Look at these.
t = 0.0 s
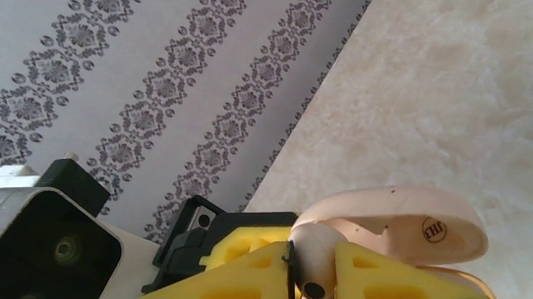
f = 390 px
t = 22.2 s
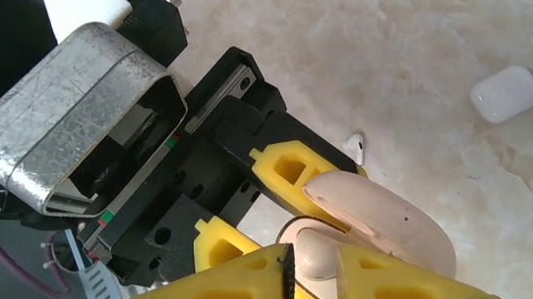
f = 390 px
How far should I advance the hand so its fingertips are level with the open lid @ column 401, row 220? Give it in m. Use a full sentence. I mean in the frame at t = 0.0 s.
Only counting the approach direction, the open lid @ column 401, row 220 is forward of the fingertip plane by 0.018 m.

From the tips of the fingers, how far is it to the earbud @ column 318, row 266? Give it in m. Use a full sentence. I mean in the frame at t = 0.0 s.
The Euclidean distance from the gripper fingertips to the earbud @ column 318, row 266 is 0.004 m.

